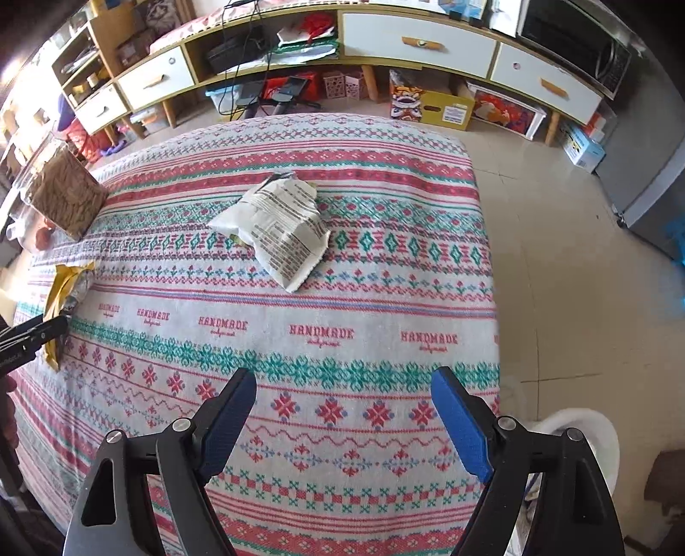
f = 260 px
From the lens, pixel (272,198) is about 18 cm away.
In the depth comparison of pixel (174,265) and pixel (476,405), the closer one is pixel (476,405).
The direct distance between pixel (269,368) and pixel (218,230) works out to 11 cm.
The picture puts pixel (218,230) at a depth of 18 cm.
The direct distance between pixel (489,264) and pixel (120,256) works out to 34 cm.
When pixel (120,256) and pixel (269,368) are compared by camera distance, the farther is pixel (120,256).
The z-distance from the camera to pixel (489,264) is 19 cm.
